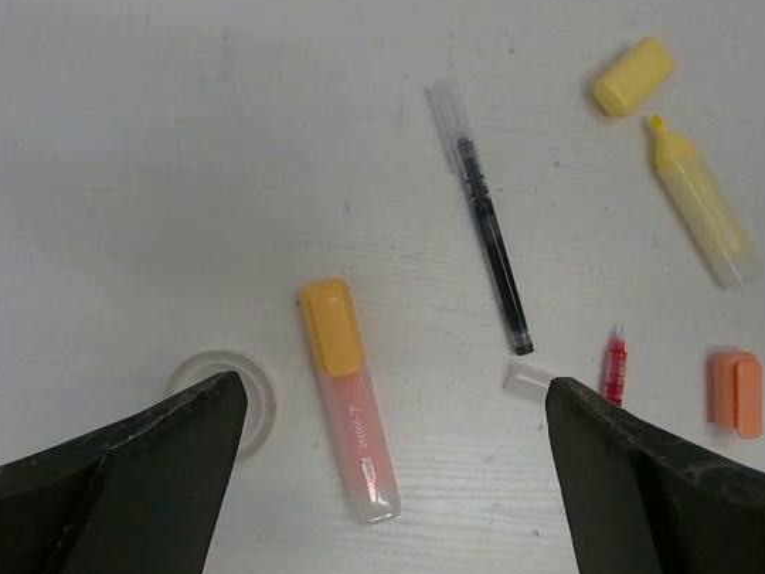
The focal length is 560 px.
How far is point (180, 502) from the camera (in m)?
0.11
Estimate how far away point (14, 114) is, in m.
0.25
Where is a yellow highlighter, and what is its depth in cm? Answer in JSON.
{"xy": [693, 186], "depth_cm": 29.2}
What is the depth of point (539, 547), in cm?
29.0
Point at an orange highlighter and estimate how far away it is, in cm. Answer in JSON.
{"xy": [327, 306], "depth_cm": 25.6}
